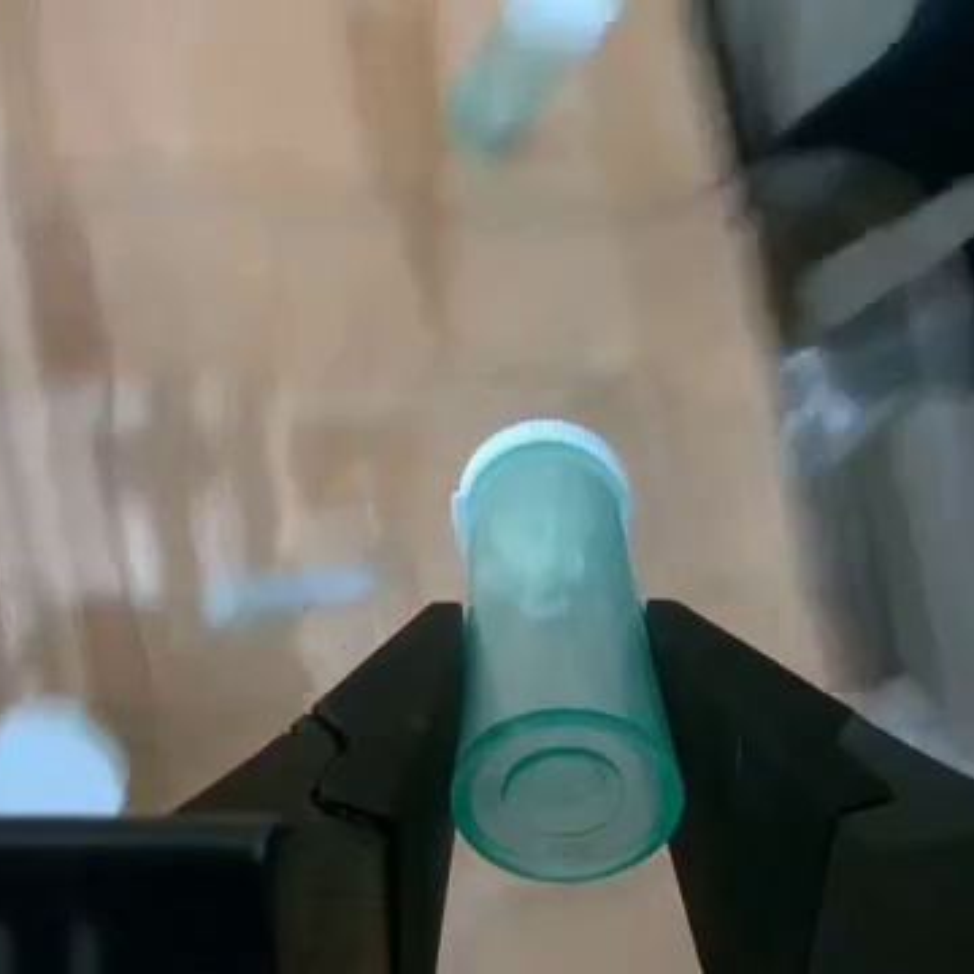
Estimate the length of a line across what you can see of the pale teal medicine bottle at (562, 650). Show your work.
Actual span ~ 2.0 cm
Edges: (466, 650), (650, 650)
Span in pixels = 650 - 466 = 184 px
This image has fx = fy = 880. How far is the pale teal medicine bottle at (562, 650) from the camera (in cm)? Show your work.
Distance = focal length * actual span / span in pixels = 880 * 2.0 / 184 = 9.6 cm
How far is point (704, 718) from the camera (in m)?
0.080
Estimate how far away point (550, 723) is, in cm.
8.0
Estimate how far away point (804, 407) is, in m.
0.309
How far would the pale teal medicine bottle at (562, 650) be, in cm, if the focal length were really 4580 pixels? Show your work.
Distance = focal length * actual span / span in pixels = 4580 * 2.0 / 184 = 49.8 cm
